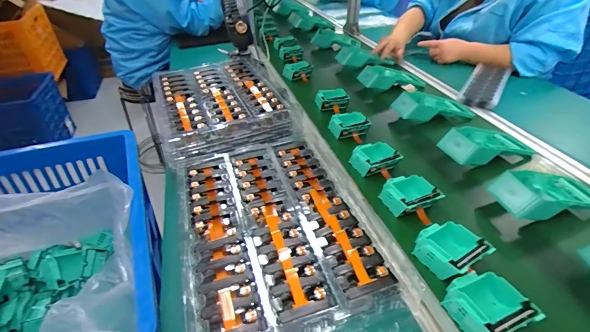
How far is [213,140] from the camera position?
2.101 feet

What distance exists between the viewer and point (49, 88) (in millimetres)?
1872

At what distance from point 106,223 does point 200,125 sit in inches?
10.67

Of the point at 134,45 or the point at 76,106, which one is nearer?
the point at 134,45

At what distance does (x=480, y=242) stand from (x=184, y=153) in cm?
51.2

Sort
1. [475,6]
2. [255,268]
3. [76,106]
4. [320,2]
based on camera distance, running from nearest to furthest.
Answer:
[255,268] → [475,6] → [320,2] → [76,106]

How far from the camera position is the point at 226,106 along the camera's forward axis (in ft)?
2.308

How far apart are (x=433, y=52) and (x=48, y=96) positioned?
205.0 centimetres

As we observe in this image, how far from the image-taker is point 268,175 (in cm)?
57.4

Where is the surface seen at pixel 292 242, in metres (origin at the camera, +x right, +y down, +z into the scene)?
(-0.004, 0.106, 0.456)

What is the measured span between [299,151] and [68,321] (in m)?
0.430

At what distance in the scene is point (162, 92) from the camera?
30.71 inches

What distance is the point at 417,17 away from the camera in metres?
1.266

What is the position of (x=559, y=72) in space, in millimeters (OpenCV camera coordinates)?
(1421, -501, 1765)

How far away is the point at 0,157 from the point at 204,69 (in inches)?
18.75

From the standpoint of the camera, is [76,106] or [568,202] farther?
[76,106]

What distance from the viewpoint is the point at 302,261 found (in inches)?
16.87

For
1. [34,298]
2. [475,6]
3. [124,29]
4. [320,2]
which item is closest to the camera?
[34,298]

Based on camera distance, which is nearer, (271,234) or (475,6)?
(271,234)

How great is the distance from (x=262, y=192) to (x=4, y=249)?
0.491 m

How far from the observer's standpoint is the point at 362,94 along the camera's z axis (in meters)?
1.010

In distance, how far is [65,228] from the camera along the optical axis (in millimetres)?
619

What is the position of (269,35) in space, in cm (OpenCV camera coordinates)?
(-10.8, -54.6, 137.5)
